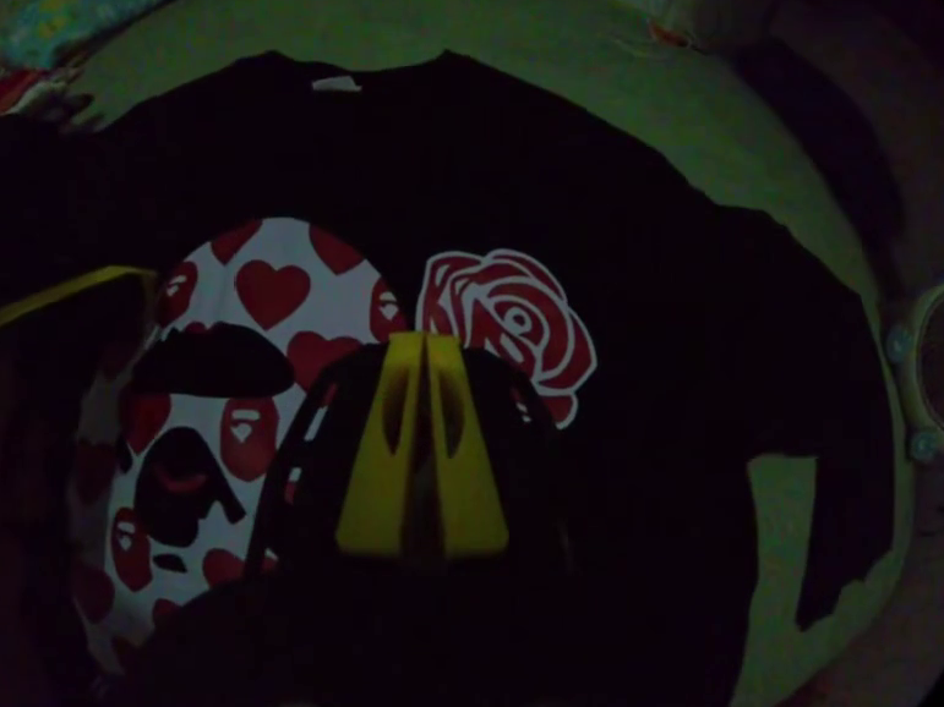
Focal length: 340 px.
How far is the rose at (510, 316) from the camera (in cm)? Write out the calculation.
True size ~ 13.2 cm
Opposite edges: (430, 259), (592, 374)
Size in the image = sqrt((592 - 430)**2 + (374 - 259)**2) = 199 px
Distance = focal length * true size / size in the image = 340 * 13.2 / 199 = 22.6 cm
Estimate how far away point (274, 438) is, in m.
0.183
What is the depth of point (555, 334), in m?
0.216
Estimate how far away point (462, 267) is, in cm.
22.8
